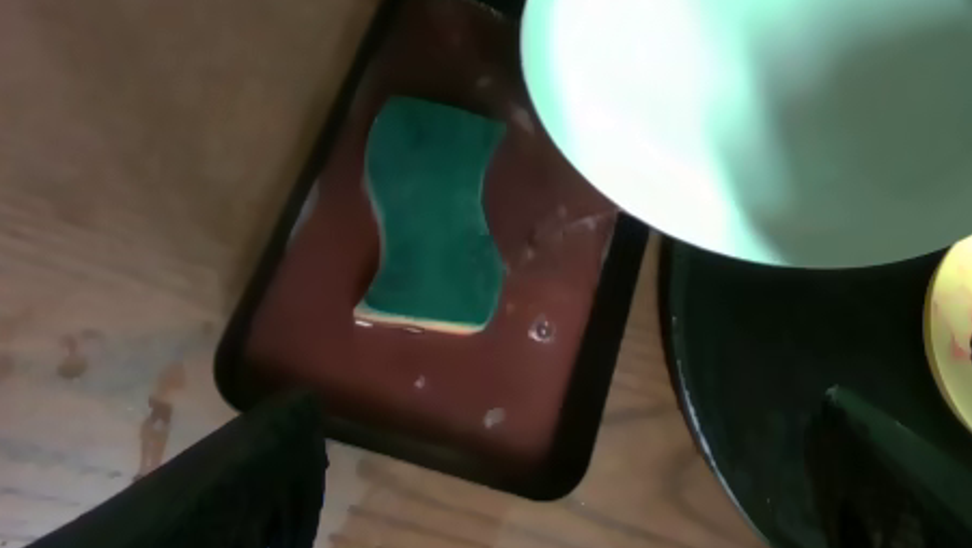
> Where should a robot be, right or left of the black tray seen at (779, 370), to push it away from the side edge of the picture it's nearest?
right
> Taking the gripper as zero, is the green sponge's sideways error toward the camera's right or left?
left
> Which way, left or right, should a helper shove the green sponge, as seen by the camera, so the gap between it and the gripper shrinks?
right
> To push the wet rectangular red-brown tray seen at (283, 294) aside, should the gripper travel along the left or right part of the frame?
left
